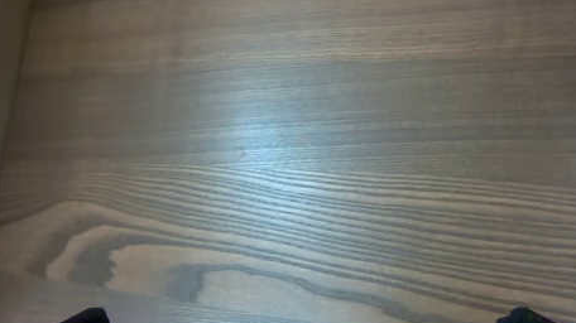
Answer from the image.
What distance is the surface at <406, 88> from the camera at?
41.0cm

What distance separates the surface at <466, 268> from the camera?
35.4cm

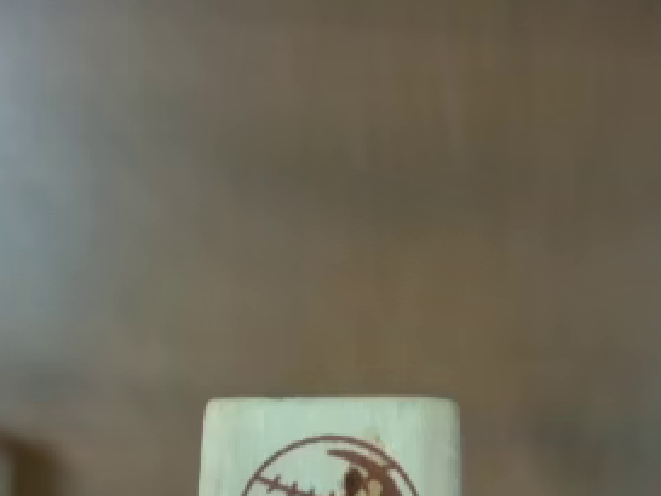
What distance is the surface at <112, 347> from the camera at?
18.5cm

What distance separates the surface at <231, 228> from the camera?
18.0cm

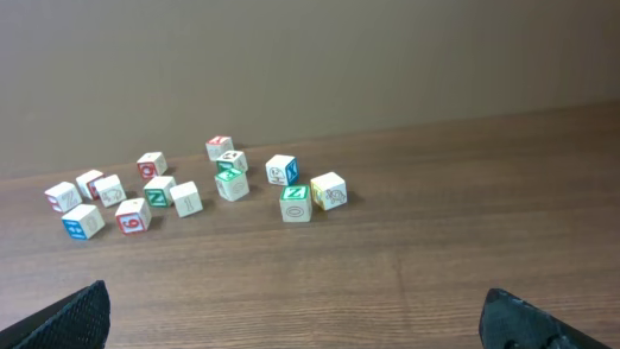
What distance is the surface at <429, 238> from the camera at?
38.7cm

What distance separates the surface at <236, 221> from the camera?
45.3cm

